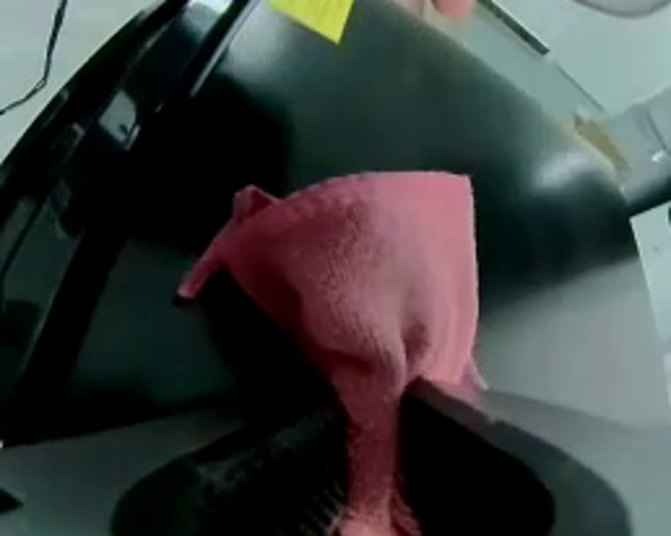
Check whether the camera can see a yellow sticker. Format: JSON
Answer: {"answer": true}
